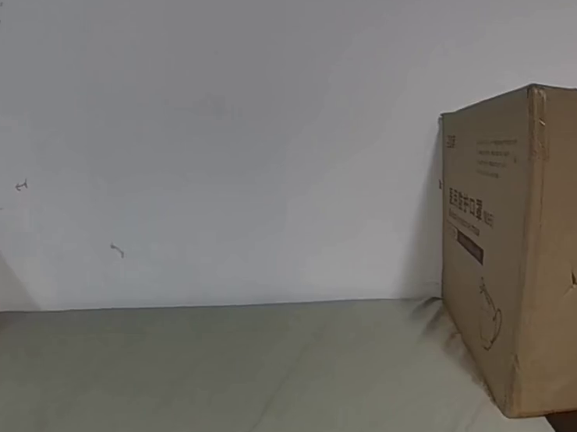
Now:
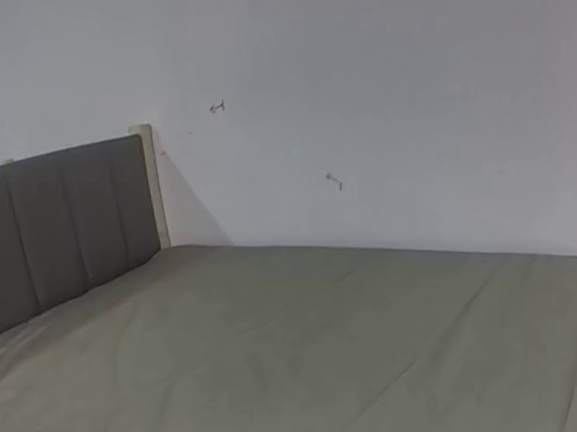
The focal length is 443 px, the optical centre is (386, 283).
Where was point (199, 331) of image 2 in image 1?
[3, 387]
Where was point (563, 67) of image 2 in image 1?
[299, 139]
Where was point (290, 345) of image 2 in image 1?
[65, 394]
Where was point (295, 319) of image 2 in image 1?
[74, 373]
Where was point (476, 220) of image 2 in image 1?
[235, 277]
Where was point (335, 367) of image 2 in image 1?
[94, 409]
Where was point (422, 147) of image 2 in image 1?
[184, 217]
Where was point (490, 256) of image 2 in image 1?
[245, 307]
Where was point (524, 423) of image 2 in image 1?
out of view
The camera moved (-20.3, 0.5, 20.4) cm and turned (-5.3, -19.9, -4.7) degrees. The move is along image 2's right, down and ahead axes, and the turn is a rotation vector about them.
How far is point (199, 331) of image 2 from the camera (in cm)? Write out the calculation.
In image 1: (3, 387)
Lens distortion: too large to triangulate
Estimated depth ≈ 72.2 cm
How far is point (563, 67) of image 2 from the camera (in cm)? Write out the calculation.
In image 1: (299, 139)
Lens distortion: too large to triangulate
Estimated depth ≈ 85.5 cm
